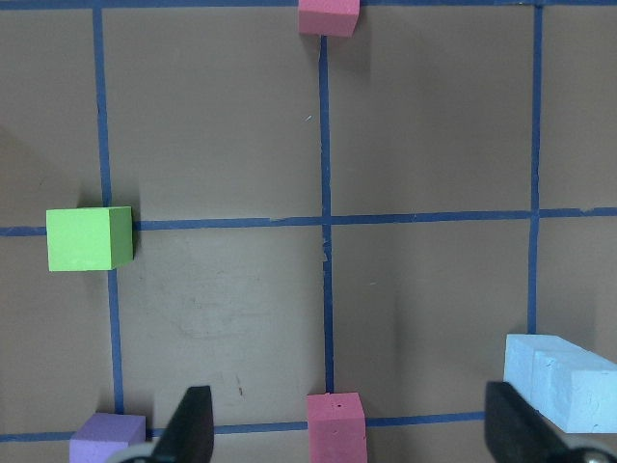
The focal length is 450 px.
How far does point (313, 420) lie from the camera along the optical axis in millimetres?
474

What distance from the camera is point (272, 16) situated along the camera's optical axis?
488 millimetres

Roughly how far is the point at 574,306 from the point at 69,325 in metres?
0.58

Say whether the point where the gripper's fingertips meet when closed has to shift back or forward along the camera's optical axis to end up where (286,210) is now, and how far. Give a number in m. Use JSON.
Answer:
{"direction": "forward", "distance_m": 0.345}

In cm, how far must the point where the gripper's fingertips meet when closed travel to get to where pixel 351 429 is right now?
34.7

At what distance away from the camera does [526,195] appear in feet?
1.69

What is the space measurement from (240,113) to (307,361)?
0.958 feet

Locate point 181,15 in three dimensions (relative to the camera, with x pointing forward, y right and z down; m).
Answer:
(0.484, -0.140, -0.236)

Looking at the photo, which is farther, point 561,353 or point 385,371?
point 385,371

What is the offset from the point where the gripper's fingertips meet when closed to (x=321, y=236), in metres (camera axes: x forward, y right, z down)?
(0.349, -0.001, -0.053)

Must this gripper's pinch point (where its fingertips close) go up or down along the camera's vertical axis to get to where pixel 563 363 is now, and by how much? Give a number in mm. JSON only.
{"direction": "down", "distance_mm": 69}

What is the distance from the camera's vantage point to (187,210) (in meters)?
0.50

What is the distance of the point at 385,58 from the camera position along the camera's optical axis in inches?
19.58

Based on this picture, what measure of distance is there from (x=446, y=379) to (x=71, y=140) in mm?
505

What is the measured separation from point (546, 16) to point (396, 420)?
1.620ft

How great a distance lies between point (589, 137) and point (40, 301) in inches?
25.65

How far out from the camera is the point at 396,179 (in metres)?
0.51

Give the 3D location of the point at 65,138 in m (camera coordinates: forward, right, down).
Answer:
(0.488, -0.269, -0.104)

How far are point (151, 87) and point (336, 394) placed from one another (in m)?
0.40

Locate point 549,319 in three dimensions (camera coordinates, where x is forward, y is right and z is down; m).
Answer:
(0.529, 0.282, 0.102)

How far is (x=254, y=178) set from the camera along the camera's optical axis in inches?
19.74

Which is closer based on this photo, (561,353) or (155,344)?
(561,353)

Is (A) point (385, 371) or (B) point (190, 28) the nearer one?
(B) point (190, 28)

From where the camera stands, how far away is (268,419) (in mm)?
523

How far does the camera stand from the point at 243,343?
0.52 meters
